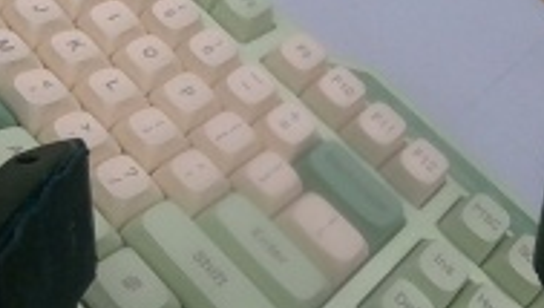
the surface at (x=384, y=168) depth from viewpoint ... 8.3 inches.
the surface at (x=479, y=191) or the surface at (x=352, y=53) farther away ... The surface at (x=352, y=53).
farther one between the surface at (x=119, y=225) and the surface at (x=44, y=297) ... The surface at (x=119, y=225).
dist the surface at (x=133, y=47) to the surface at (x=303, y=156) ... 2.6 inches.
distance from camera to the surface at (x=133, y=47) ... 8.0 inches.
